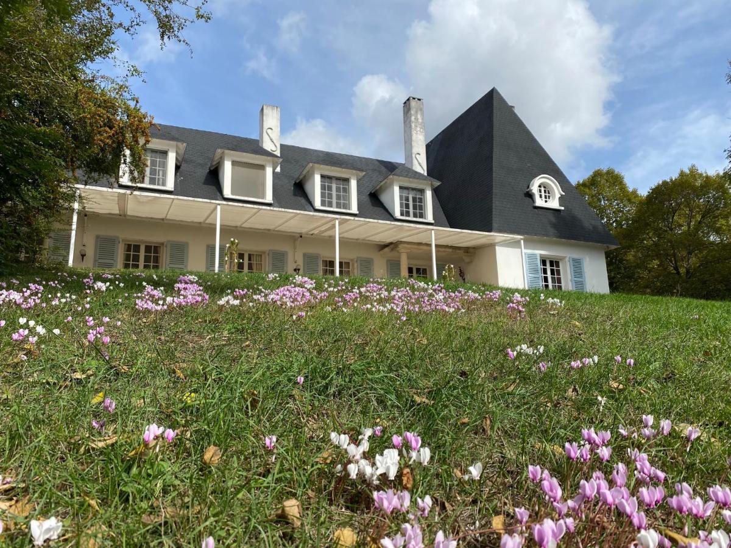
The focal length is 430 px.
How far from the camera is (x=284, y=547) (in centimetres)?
143

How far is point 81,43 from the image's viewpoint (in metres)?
8.59

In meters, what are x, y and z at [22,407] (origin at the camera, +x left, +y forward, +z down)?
(1.64, 2.05, 0.64)

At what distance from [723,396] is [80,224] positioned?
16215 millimetres

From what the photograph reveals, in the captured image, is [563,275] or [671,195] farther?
[671,195]

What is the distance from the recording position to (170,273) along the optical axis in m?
8.69

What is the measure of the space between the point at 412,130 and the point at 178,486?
19.7m

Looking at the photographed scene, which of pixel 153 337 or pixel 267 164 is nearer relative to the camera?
pixel 153 337

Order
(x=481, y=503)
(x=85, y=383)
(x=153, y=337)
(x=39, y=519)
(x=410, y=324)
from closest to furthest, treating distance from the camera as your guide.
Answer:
(x=39, y=519) → (x=481, y=503) → (x=85, y=383) → (x=153, y=337) → (x=410, y=324)

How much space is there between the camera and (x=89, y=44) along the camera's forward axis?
29.3 ft

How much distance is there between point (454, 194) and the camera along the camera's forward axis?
63.0ft

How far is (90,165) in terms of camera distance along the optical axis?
914cm

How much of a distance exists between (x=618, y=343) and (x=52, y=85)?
31.6 feet

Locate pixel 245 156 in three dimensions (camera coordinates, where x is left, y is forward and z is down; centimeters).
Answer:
(419, 1491, -409)

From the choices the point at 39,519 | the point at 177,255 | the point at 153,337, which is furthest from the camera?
the point at 177,255

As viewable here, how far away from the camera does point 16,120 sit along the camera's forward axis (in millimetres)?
7750

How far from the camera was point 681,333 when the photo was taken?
4.96m

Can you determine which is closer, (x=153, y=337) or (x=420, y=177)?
(x=153, y=337)

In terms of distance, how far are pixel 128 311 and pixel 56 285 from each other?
210 cm

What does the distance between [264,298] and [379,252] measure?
13069mm

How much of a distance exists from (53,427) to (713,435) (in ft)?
11.1

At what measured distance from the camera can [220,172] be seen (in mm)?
15117

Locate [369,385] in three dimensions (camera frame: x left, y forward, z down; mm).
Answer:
(-24, 2570, 671)
